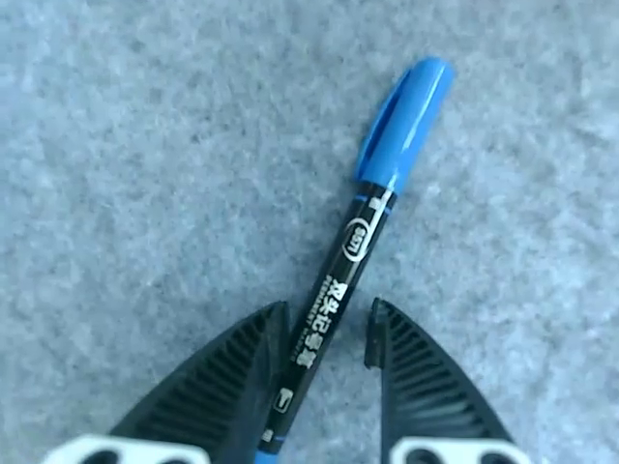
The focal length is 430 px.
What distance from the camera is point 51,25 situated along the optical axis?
0.473 feet

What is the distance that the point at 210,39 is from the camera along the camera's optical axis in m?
0.146

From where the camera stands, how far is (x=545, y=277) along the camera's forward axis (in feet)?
0.463

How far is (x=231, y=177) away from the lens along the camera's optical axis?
0.142 metres

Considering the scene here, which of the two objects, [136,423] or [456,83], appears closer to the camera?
[136,423]

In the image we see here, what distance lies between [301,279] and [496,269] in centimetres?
6.3

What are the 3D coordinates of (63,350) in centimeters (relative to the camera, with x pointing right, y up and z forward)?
(-7.9, -3.6, 13.4)

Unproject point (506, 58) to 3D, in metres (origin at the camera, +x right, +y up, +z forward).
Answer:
(0.062, 0.059, 0.148)

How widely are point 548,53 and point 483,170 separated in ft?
0.154

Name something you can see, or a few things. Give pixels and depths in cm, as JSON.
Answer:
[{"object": "unpacked pen", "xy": [363, 232], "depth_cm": 13.4}]

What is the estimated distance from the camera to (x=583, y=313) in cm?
14.0

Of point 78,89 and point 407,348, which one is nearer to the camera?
point 407,348

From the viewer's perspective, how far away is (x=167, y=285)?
0.138m

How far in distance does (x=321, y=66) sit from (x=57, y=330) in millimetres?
119

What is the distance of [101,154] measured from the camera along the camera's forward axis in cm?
14.1

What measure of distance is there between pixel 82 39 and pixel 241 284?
0.097m

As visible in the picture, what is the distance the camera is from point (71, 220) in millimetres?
139
